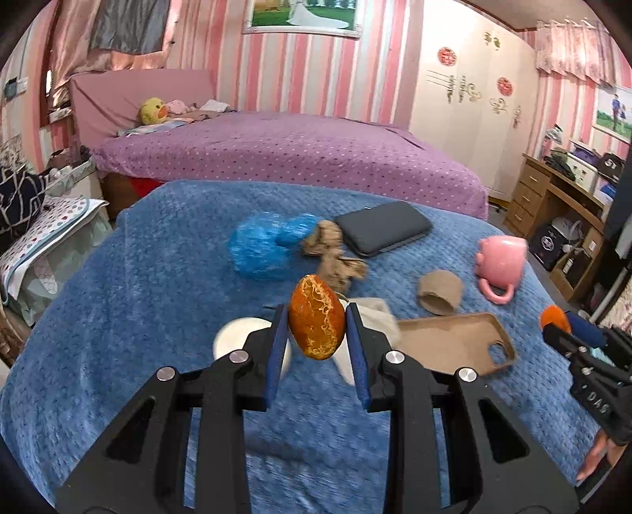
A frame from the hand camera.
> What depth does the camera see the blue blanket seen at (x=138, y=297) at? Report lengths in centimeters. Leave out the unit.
20
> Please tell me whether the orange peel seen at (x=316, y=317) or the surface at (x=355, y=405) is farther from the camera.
surface at (x=355, y=405)
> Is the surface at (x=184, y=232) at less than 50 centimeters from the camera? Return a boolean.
True
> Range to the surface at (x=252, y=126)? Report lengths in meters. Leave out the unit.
1.27
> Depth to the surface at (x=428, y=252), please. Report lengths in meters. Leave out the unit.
0.33
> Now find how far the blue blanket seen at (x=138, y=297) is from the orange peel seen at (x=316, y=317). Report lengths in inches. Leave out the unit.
8
